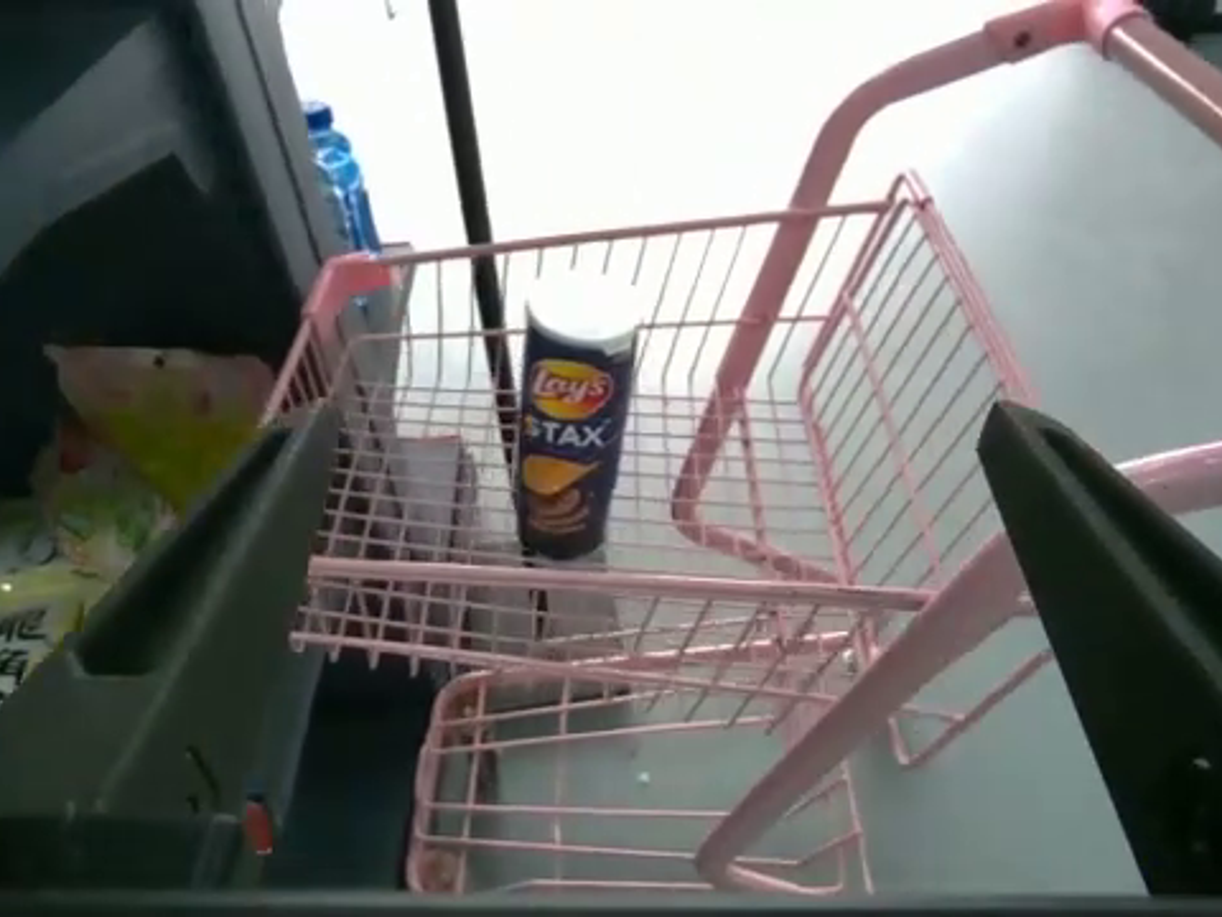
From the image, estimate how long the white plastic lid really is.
Approximately 0.065 metres
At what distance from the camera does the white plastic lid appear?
Approximately 0.470 metres
